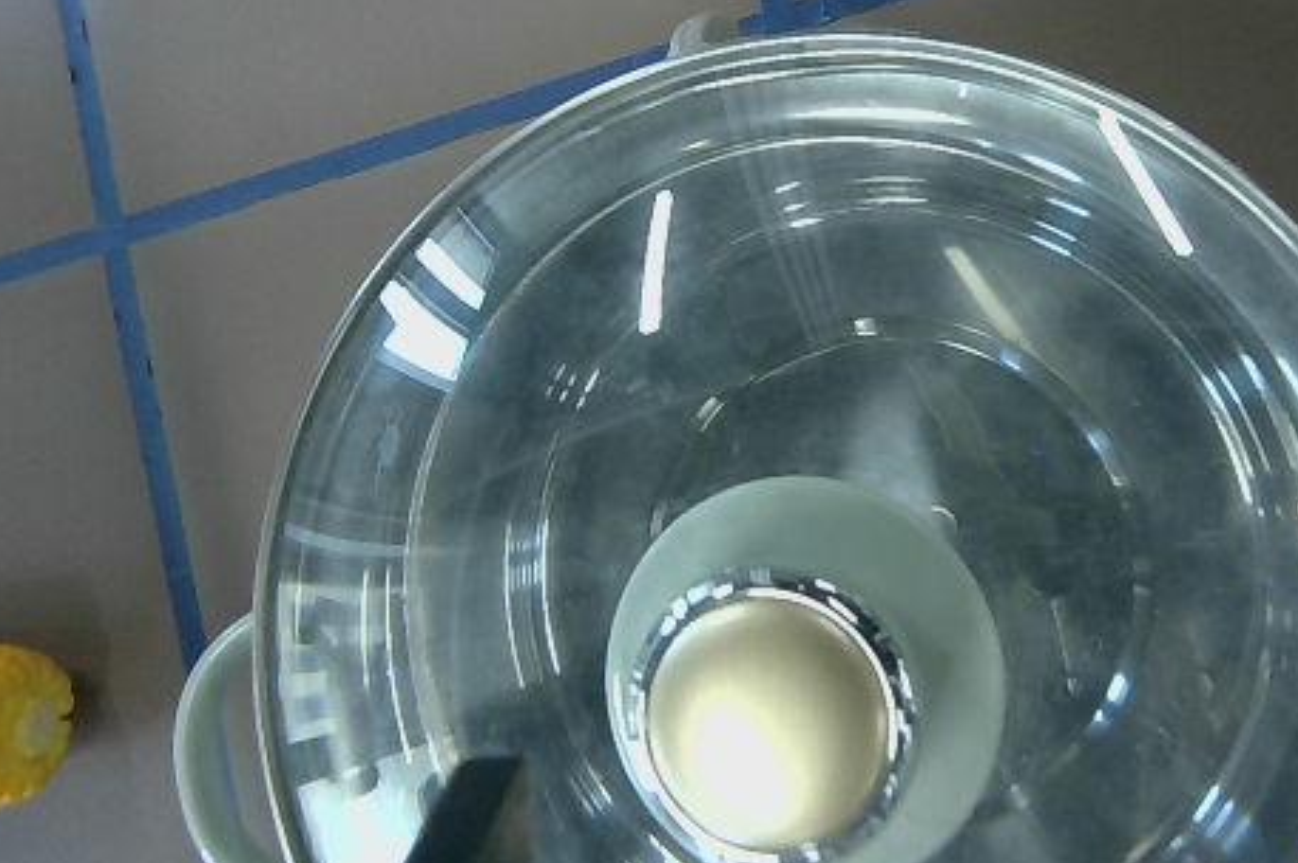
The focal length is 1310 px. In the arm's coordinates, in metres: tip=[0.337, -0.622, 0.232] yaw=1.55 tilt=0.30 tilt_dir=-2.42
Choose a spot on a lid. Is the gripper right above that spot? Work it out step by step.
Lid: pixel (822, 674)
Where the gripper would land: (977, 684)
Gap right in the picture ≈ -0.021 m
Gap up in the picture ≈ 0.006 m
Picture right, in the arm's axes = (cos(yaw), sin(yaw)) = (cos(1.55), sin(1.55)) = (0.021, 1.000)
Picture up, in the arm's axes = (-sin(yaw), cos(yaw)) = (-1.000, 0.021)
Move = gap right × picture right + gap up × picture up = -0.021 × (0.021, 1.000) + 0.006 × (-1.000, 0.021) = (-0.006, -0.021) m
Goal = tip + move = (0.337, -0.622) + (-0.006, -0.021) = (0.331, -0.643) m
Length of the move = √((-0.006)² + (-0.021)²) = 0.022 m
Lined up (within 0.02 m)? 0.022 ≥ 0.02, so no
